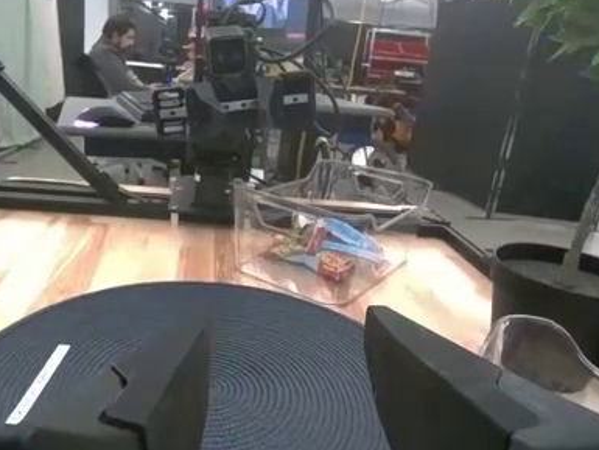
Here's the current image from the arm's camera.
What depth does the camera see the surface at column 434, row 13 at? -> 481.6 centimeters.
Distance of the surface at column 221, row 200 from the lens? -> About 75.1 centimeters from the camera.
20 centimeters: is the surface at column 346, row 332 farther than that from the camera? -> Yes
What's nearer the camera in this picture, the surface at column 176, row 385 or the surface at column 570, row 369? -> The closer one is the surface at column 176, row 385.
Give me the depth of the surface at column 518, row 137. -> The surface at column 518, row 137 sits about 416.5 centimeters away.
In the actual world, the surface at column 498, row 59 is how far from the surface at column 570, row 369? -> My estimate is 425.3 centimeters.
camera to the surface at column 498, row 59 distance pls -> 422.6 centimeters or so.
